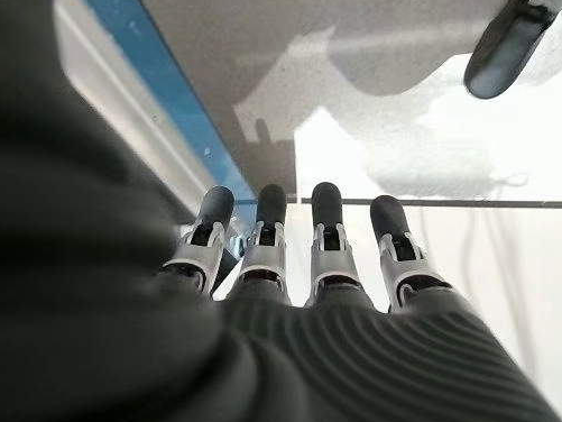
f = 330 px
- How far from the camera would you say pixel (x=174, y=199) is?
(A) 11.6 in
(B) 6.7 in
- (A) 11.6 in
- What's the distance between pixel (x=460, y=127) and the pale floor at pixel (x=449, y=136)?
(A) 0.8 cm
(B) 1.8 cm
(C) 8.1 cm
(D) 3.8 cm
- (B) 1.8 cm
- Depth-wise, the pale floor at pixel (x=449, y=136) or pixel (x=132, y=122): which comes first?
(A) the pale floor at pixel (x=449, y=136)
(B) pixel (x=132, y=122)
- (B) pixel (x=132, y=122)
